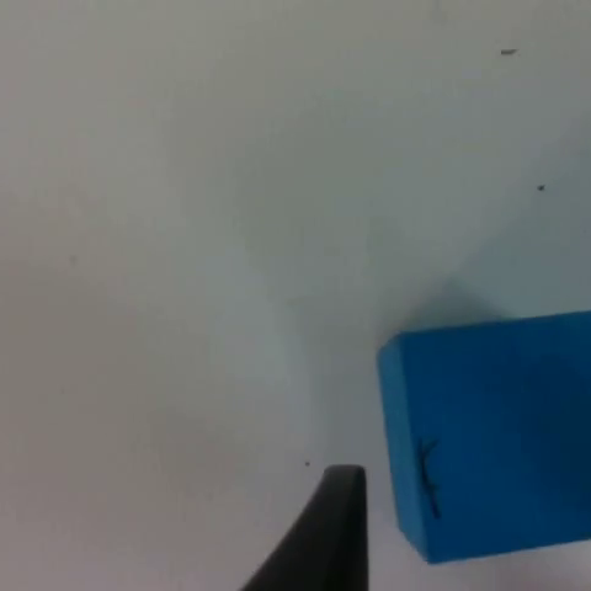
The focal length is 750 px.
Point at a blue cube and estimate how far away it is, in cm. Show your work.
Location: (512, 431)
Edges: (492, 322), (525, 549)
Apparent size = √((525 - 492)² + (549 - 322)²) = 229 px
Physical size ≈ 4.9 cm
Depth = focal length × physical size / apparent size = 750 × 4.9 / 229 = 16.0 cm
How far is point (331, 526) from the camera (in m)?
0.09
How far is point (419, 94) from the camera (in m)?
0.23
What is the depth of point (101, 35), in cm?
22.6
